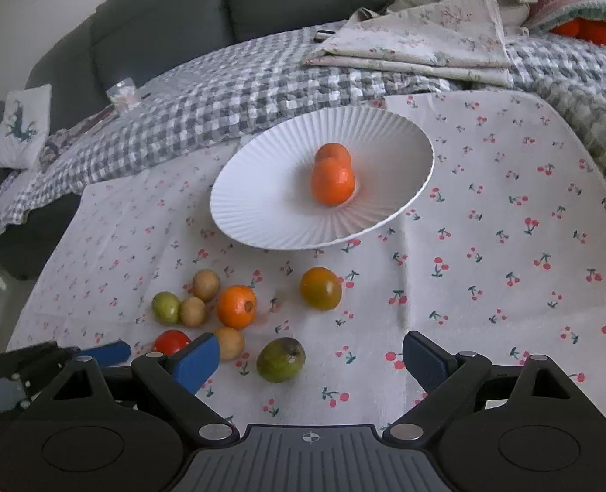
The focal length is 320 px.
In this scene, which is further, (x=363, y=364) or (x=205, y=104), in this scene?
(x=205, y=104)

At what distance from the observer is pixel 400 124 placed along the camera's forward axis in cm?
30.0

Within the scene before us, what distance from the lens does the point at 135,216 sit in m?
0.42

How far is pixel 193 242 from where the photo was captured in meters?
0.33

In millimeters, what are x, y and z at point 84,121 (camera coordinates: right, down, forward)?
(-820, -476, 958)

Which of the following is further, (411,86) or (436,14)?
(436,14)

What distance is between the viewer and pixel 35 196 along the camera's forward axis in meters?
0.67

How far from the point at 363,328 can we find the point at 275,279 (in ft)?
0.29

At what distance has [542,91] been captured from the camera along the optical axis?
0.933 feet

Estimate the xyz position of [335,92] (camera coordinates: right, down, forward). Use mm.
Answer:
(43, -207, 402)

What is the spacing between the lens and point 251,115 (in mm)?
438

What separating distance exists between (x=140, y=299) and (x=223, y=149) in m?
0.24

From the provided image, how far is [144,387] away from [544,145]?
348 mm

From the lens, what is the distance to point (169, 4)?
760mm

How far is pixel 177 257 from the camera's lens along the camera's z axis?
0.33 metres

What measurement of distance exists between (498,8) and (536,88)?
18.9cm

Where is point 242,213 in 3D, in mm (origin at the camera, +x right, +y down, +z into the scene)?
(-56, -30, 293)

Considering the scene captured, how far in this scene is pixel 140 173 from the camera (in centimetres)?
50.8

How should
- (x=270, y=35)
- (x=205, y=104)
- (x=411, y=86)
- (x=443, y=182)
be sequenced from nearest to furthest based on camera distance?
(x=443, y=182) → (x=411, y=86) → (x=205, y=104) → (x=270, y=35)

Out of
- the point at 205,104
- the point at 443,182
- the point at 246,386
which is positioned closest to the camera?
the point at 246,386

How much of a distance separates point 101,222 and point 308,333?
1.367 ft

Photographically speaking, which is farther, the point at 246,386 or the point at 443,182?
the point at 443,182

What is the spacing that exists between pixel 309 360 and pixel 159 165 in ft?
1.42
